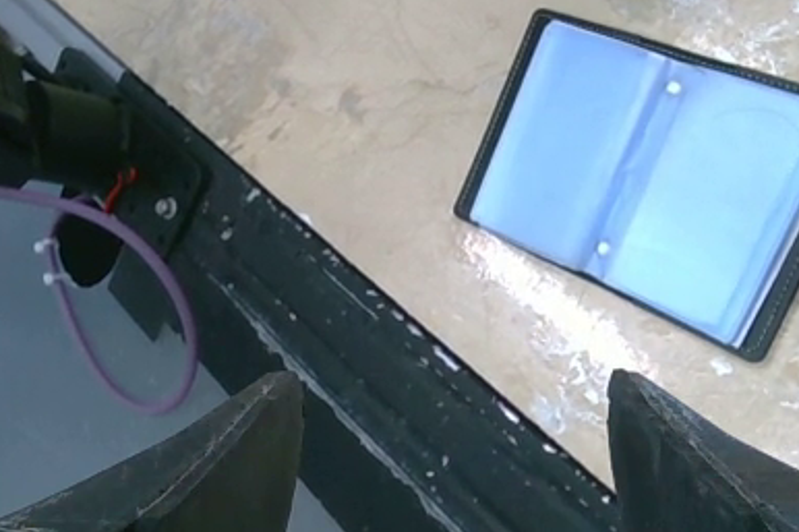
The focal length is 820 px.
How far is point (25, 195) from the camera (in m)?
0.523
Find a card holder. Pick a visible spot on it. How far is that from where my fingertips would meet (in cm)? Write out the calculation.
Where the fingertips would meet: at (449, 390), depth ≈ 14.9 cm
Card holder: at (677, 176), depth ≈ 32.8 cm
Ahead = object depth − fingertip depth = 32.8 − 14.9 = 17.9 cm
Right of the fingertips ≈ 9.0 cm
Down from the fingertips ≈ -6.4 cm
Total distance = √(ahead² + right² + down²) = √(17.9² + 9.0² + (-6.4)²) = 21.0 cm
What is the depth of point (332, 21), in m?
0.453
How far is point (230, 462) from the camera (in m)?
0.105
